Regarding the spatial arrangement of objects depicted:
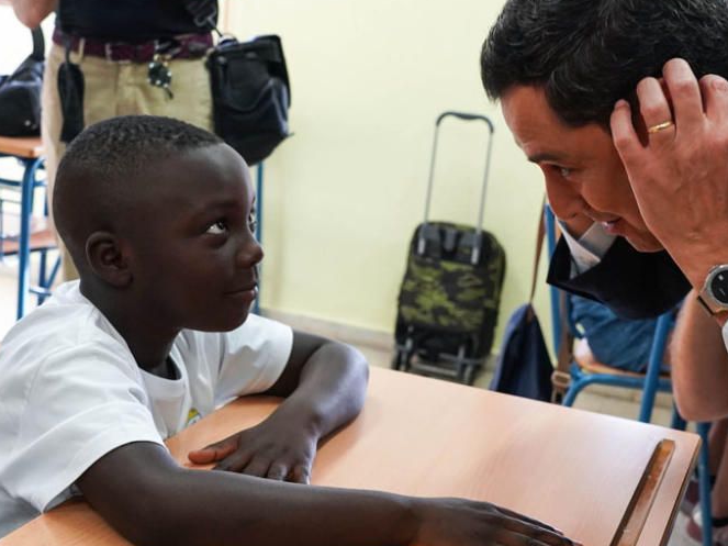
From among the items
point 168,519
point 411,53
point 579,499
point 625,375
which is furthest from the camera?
point 411,53

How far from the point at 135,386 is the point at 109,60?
144 cm

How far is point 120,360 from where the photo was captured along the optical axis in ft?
3.89

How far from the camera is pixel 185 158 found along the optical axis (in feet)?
4.15

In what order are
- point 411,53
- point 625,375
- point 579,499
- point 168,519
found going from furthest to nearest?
point 411,53
point 625,375
point 579,499
point 168,519

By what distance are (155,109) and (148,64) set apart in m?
0.10

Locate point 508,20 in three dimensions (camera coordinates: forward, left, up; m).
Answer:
(1.04, -0.14, 0.24)

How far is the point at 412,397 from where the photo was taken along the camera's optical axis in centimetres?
147

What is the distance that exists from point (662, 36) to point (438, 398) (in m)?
0.63

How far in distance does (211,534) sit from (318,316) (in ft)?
10.6

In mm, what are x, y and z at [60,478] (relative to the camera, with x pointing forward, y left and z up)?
(1045, 280, -190)

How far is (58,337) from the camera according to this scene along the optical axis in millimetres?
1166

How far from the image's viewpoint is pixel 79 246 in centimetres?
130

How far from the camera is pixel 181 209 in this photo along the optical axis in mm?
1251

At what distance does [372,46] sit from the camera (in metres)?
3.95

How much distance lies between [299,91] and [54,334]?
298 cm

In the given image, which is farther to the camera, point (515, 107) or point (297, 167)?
point (297, 167)

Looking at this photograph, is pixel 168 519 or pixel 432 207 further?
pixel 432 207

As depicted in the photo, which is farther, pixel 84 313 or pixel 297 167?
pixel 297 167

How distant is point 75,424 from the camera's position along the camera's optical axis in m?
1.05

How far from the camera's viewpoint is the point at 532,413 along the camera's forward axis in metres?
1.42

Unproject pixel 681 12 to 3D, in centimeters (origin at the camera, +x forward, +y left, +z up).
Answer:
(99, -29, 24)

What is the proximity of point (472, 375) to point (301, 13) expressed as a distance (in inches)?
56.5
